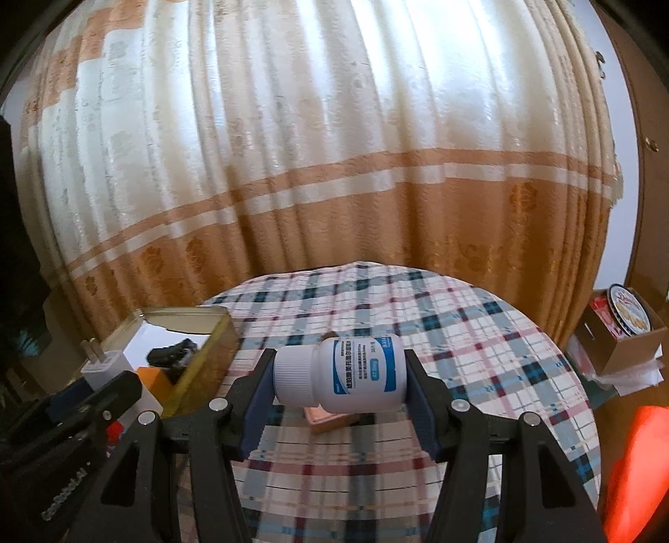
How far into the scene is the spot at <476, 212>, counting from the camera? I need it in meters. Estimated at 0.487 m.
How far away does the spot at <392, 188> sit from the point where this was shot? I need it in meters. Estimated at 0.395 m.
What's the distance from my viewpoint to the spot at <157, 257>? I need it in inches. Roughly 22.5 in.
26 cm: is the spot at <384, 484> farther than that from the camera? No
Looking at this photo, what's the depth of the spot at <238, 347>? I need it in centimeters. It's about 30.7 cm away.
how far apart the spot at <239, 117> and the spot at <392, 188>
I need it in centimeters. About 32.0 cm apart.
